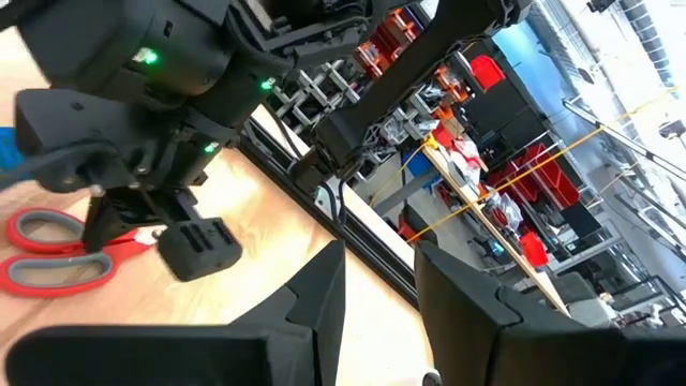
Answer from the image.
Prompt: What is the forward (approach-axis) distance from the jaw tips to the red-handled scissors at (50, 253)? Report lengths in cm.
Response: 13.1 cm.

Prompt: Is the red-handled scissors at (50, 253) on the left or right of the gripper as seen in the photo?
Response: Left.

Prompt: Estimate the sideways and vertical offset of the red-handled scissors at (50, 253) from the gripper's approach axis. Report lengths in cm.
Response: Left: 23.5 cm, down: 7.8 cm.

